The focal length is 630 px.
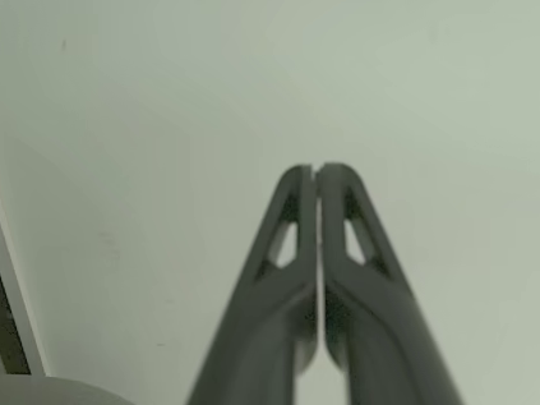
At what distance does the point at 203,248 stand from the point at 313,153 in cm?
21.3

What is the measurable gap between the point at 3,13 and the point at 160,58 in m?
0.179

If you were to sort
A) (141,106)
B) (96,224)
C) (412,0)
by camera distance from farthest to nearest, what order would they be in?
1. (96,224)
2. (141,106)
3. (412,0)

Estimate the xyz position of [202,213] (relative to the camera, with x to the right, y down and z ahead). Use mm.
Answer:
(-86, 13, 819)

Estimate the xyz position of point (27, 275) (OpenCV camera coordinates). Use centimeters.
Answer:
(-34.1, 10.1, 91.0)

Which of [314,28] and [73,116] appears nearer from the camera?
[314,28]

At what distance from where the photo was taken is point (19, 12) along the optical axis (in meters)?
0.678

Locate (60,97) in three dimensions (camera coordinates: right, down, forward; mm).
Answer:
(-246, -125, 738)

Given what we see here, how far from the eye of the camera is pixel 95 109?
74.2cm

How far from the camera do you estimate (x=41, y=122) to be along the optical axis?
0.760 m

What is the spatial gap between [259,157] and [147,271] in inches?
9.83

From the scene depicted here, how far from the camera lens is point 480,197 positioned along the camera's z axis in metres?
0.766

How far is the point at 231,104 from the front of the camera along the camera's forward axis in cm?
72.1

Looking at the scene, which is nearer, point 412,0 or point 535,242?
point 412,0

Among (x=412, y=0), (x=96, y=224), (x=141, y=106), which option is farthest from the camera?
(x=96, y=224)

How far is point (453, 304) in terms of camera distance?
87.0 cm

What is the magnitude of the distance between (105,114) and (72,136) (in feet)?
0.182

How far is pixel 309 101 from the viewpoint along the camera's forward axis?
2.329 feet

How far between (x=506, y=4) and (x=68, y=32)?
478 millimetres

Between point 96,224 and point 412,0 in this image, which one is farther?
point 96,224

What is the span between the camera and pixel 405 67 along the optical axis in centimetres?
67.5

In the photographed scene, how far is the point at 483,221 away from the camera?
786 mm

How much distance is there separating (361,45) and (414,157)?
0.523ft
